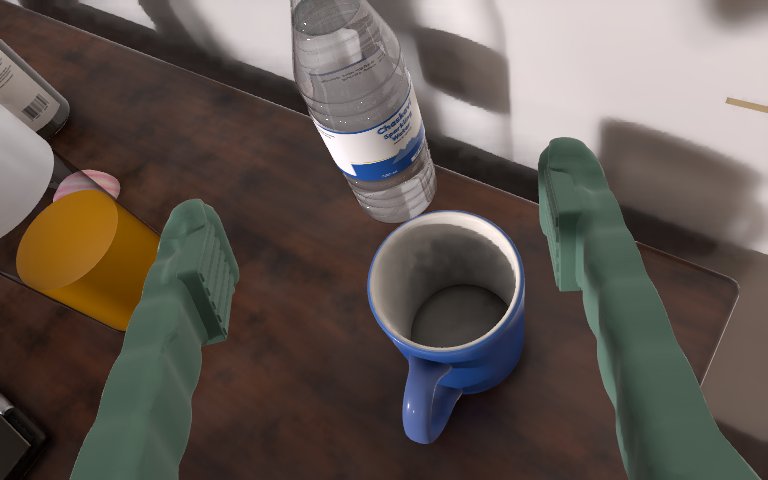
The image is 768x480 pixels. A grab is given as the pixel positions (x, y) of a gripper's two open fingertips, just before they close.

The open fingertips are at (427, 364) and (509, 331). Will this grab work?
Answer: No

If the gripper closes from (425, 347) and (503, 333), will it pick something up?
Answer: No

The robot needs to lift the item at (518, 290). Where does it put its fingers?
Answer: [[377, 346], [539, 300]]

